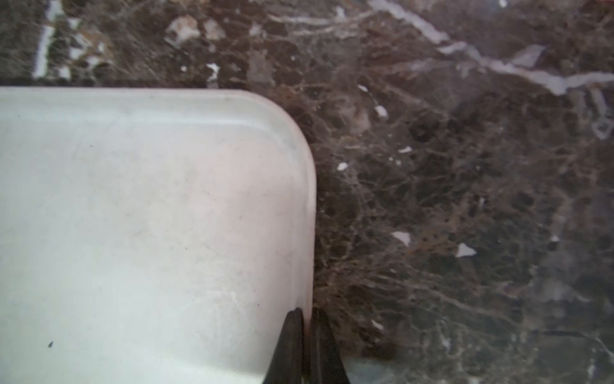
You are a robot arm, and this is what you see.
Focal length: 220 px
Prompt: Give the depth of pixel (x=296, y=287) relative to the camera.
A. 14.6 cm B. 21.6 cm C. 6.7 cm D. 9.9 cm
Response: D

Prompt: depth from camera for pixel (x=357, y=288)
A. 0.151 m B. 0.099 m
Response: B

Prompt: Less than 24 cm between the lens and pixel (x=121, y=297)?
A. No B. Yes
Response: B

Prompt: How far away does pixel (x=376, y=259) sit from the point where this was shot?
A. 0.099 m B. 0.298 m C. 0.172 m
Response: A

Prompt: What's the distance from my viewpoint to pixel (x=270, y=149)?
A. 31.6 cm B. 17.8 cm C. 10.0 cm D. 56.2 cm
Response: C

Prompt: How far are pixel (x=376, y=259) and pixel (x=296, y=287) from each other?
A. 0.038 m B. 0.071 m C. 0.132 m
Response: A

